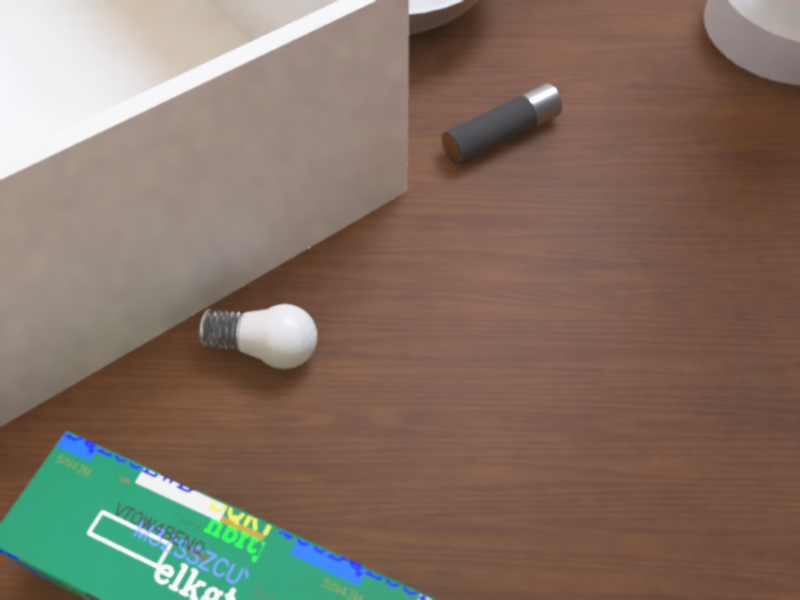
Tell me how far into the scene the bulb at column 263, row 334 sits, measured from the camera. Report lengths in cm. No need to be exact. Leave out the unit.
33
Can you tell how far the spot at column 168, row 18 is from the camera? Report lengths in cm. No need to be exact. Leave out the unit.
47
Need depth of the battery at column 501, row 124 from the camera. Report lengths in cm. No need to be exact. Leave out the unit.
40
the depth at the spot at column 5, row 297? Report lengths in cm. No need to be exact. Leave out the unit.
28
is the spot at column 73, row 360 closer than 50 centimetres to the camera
Yes
